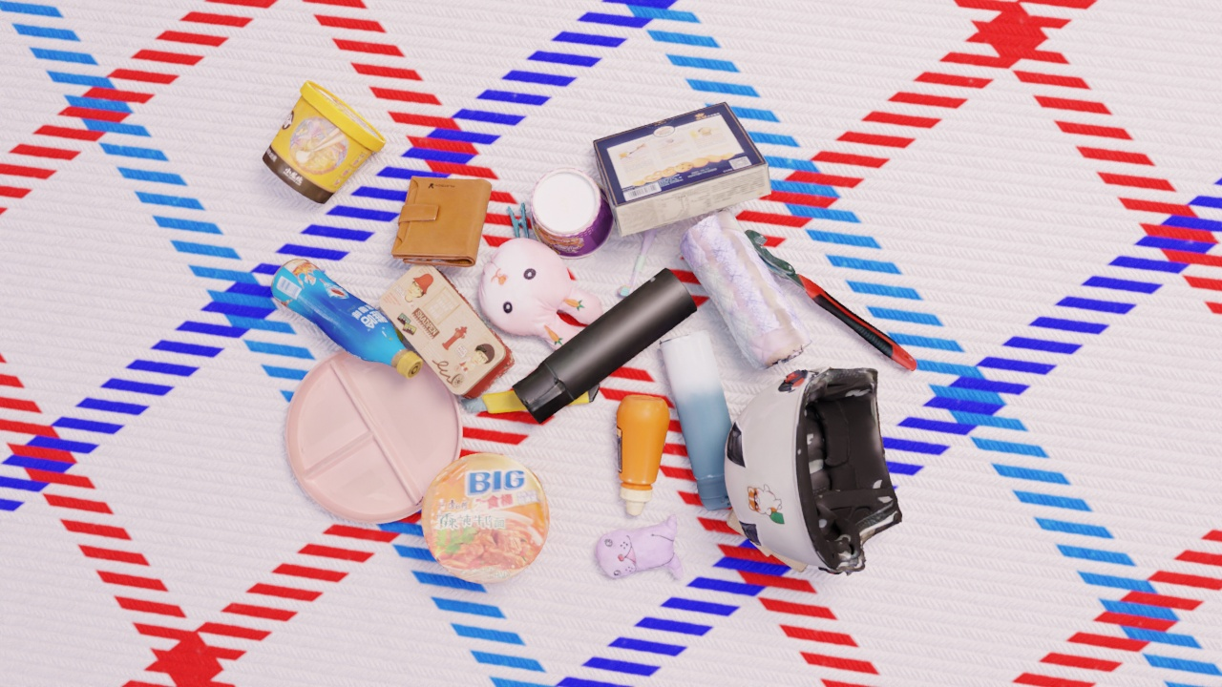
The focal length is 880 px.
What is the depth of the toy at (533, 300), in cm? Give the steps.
Opposite edges: (492, 253), (570, 339)
Real size ≈ 14.6 cm
Size in pixels = √((570 - 492)² + (339 - 253)²) = 116 px
Depth = focal length × real size / size in pixels = 880 × 14.6 / 116 = 110.8 cm
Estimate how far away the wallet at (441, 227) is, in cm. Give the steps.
Opposite edges: (397, 221), (485, 221)
Real size ≈ 11.0 cm
Size in pixels = 485 - 397 = 88 px
Depth = focal length × real size / size in pixels = 880 × 11.0 / 88 = 110.0 cm
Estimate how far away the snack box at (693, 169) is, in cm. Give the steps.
Opposite edges: (606, 191), (756, 147)
Real size ≈ 18.9 cm
Size in pixels = √((756 - 606)² + (191 - 147)²) = 156 px
Depth = focal length × real size / size in pixels = 880 × 18.9 / 156 = 106.6 cm
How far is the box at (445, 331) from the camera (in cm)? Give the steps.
Opposite edges: (399, 277), (493, 383)
Real size ≈ 17.8 cm
Size in pixels = √((493 - 399)² + (383 - 277)²) = 142 px
Depth = focal length × real size / size in pixels = 880 × 17.8 / 142 = 110.3 cm
